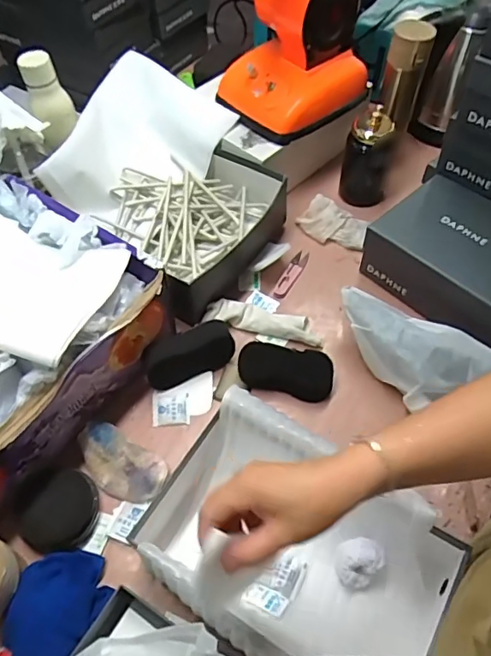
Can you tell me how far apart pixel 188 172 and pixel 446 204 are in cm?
40.6

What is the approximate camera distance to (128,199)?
85.1 centimetres

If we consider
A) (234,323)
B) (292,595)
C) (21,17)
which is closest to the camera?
(292,595)

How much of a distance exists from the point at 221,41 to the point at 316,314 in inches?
27.86

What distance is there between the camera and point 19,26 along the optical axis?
96.9cm

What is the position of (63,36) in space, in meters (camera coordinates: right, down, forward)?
(-0.328, -0.525, 0.940)

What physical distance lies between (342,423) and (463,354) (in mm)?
173

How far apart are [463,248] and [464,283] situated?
0.07 metres

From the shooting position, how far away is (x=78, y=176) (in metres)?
0.80

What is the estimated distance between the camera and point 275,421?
1.892 ft

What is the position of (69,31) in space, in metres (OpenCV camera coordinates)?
(-0.309, -0.520, 0.915)

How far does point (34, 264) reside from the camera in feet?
2.11

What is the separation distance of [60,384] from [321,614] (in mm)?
372

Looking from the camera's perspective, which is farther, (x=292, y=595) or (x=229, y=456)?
(x=229, y=456)

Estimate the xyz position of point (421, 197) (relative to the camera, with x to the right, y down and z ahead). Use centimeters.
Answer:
(26.2, -19.5, 77.7)

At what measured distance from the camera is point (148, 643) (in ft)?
1.71

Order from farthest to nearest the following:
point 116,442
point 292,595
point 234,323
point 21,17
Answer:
point 21,17
point 234,323
point 116,442
point 292,595

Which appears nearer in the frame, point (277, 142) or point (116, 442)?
point (116, 442)

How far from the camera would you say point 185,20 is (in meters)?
1.04

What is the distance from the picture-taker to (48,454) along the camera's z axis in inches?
24.48

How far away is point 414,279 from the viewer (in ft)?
2.40

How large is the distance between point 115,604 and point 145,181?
2.016 feet

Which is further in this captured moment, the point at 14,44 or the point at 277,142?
the point at 14,44
